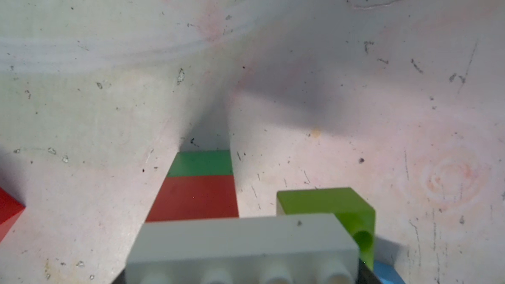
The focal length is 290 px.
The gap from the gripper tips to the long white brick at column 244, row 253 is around 30mm.
